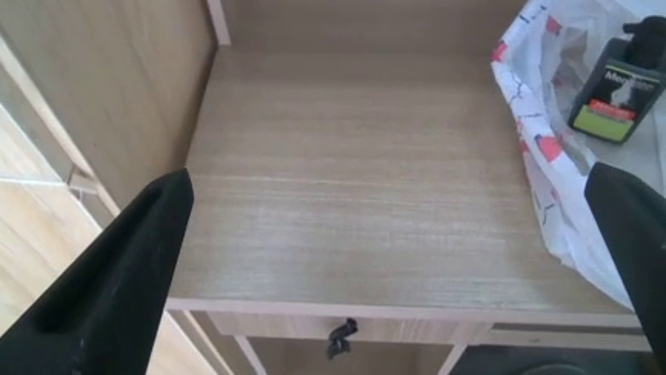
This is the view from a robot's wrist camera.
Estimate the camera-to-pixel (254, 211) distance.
Roughly 47.8cm.
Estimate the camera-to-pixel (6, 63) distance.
Roughly 29.8cm.
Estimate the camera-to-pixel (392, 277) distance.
Roughly 43.7cm.
